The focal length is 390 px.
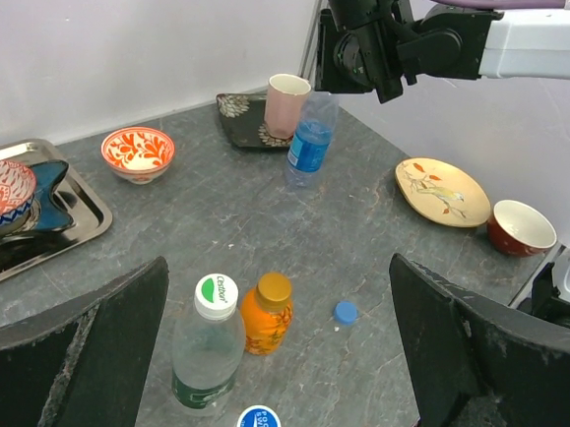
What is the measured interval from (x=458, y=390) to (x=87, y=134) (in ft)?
2.56

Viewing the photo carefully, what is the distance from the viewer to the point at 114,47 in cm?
67.6

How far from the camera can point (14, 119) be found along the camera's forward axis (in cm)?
63.3

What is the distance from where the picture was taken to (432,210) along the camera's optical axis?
750mm

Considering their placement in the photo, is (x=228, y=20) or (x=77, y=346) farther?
(x=228, y=20)

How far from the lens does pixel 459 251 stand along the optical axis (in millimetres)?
699

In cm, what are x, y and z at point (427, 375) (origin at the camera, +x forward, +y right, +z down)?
(11.2, 4.2, 4.8)

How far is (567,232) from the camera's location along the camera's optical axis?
0.76 m

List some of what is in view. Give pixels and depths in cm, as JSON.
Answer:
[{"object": "orange cap", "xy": [274, 288], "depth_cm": 42.6}, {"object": "white-and-green cap", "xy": [217, 293], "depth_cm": 28.3}, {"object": "bottle", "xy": [308, 143], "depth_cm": 63.0}, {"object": "red-and-white bowl", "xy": [522, 226], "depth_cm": 72.6}]

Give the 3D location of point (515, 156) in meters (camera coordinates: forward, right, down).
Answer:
(0.772, 0.464, -0.114)

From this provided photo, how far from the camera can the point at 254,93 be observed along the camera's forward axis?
0.91 m

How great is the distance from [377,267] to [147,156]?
439 mm

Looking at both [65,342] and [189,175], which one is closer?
[65,342]

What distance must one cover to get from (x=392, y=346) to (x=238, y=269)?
247 millimetres

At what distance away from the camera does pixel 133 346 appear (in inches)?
4.51

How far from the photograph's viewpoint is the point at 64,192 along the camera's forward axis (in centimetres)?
60.7

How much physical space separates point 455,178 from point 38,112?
812mm

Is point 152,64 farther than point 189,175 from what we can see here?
Yes
